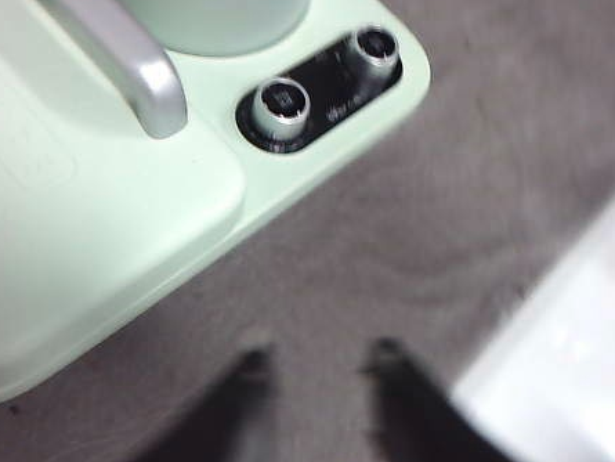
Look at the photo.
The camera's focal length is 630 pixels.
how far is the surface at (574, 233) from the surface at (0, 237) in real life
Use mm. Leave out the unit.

381

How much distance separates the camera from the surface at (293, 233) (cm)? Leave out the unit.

41.0

